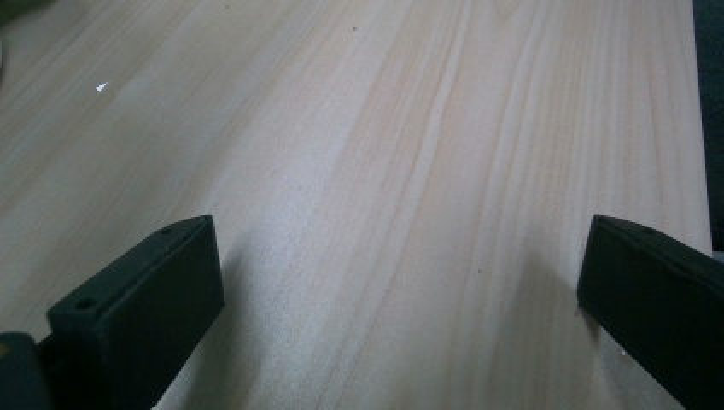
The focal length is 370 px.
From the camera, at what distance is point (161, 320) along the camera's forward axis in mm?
64

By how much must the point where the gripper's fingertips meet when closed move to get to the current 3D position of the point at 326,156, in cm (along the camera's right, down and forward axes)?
(-2.1, -2.3, 0.5)

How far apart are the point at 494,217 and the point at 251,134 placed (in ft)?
0.267

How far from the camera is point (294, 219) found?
109 mm

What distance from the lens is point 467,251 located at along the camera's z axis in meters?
0.105

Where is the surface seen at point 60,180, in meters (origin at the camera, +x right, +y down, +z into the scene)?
(-0.093, -0.008, 0.113)

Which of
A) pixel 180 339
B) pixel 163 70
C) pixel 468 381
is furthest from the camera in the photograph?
pixel 163 70

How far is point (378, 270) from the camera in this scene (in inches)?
4.03

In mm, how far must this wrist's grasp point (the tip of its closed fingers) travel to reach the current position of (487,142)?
43

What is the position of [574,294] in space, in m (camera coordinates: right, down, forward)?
(0.058, 0.024, 0.100)

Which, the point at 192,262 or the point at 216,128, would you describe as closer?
the point at 192,262

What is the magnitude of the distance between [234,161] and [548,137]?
0.103 m

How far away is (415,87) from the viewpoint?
0.132 m

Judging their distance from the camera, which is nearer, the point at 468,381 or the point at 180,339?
the point at 180,339

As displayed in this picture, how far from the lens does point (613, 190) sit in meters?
0.115

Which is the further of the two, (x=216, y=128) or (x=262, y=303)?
(x=216, y=128)

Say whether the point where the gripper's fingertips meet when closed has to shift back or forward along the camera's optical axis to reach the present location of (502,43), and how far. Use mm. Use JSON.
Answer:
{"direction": "forward", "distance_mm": 30}

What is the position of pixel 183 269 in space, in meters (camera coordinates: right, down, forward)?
(-0.034, 0.012, 0.070)

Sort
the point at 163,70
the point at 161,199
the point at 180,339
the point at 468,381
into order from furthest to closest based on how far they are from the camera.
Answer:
the point at 163,70, the point at 161,199, the point at 468,381, the point at 180,339

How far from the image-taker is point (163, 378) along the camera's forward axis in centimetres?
6.4

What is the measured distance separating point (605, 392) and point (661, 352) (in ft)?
0.114

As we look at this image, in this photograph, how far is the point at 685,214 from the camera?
11.1 cm

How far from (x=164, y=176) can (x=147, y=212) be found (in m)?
0.013

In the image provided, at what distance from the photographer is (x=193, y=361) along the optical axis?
0.299ft

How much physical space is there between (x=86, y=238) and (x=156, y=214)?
0.020m

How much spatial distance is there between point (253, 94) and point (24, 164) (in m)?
0.074

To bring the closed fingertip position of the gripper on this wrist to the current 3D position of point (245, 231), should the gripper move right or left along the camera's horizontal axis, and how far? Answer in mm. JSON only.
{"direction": "left", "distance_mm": 43}
